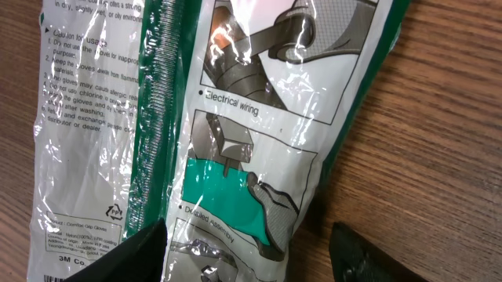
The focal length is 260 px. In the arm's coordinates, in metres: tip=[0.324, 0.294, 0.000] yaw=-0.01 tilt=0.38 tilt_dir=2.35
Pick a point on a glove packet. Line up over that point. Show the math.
Glove packet: pixel (259, 117)
Where the gripper would land: (248, 233)
Error right in the image: about 0.006 m
Error up in the image: about 0.044 m
Image right, in the arm's axes = (cos(yaw), sin(yaw)) = (cos(-0.01), sin(-0.01)) = (1.000, -0.010)
Image up, in the arm's axes = (-sin(yaw), cos(yaw)) = (0.010, 1.000)
Move = error right * image right + error up * image up = 0.006 * (1.000, -0.010) + 0.044 * (0.010, 1.000) = (0.006, 0.044) m
Goal = tip + move = (0.324, 0.294) + (0.006, 0.044) = (0.330, 0.338) m
Length of the move = sqrt(0.006^2 + 0.044^2) = 0.044 m
Already lined up (within 0.02 m)? 0.044 >= 0.02, so no
